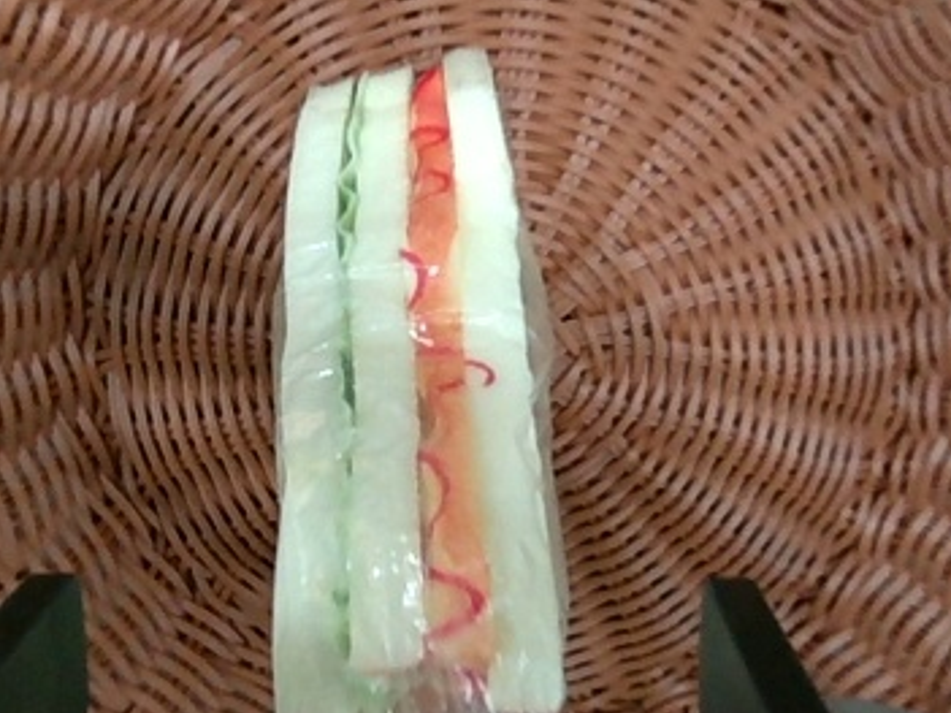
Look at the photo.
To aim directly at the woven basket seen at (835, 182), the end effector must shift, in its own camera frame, up.
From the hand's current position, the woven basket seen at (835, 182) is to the right.
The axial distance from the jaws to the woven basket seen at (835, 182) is 0.12 m.
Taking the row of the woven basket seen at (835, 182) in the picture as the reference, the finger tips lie below it.
